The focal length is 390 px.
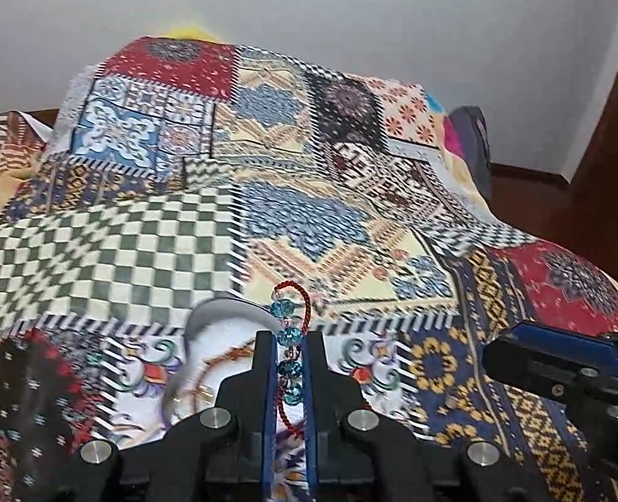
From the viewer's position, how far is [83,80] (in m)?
0.540

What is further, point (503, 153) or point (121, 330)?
point (503, 153)

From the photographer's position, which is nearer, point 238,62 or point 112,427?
point 112,427

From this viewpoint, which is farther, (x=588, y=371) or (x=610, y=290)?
(x=610, y=290)

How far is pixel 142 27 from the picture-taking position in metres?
1.148

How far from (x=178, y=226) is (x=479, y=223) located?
0.448 m

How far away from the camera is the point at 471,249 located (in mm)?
354

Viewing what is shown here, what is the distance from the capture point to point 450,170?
0.753m

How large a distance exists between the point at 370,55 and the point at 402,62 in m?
0.141

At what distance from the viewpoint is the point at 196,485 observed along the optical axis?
6.0cm

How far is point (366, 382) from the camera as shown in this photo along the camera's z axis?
0.845ft

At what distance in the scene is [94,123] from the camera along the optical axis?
470 millimetres

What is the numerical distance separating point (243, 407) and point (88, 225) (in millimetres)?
282

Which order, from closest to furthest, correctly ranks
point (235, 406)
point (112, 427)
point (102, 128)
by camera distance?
point (235, 406) → point (112, 427) → point (102, 128)

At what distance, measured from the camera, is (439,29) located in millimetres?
1333

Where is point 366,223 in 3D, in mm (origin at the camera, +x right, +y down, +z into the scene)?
(52, -25, 351)

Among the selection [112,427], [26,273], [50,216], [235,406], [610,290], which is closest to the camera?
[235,406]

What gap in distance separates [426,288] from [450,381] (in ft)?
0.252

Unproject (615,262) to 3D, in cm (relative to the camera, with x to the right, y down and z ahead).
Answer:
(158.3, 6.3, 153.1)

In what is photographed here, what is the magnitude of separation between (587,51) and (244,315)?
2186 mm

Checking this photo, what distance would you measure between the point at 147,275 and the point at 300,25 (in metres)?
1.322

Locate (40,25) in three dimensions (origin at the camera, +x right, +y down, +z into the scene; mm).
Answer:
(-1003, -853, 1011)

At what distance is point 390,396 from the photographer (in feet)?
0.829
